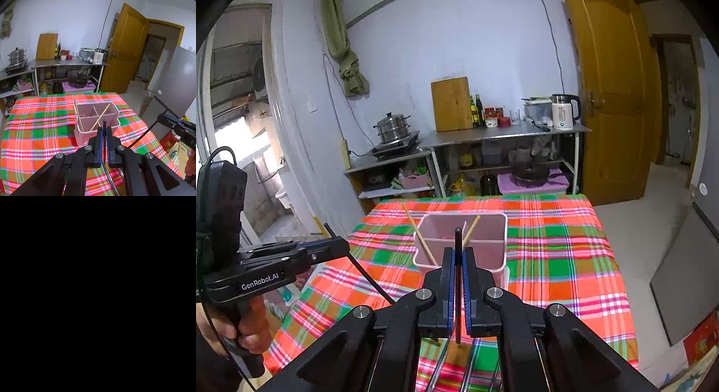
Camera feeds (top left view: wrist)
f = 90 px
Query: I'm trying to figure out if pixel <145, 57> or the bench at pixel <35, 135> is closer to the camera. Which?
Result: the bench at pixel <35, 135>
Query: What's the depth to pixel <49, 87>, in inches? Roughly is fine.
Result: 58 in
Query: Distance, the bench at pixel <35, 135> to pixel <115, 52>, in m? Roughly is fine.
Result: 1.61 m
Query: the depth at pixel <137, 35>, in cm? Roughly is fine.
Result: 141 cm
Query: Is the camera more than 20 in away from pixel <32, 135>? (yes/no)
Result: no
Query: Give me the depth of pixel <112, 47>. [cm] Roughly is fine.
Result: 138 cm
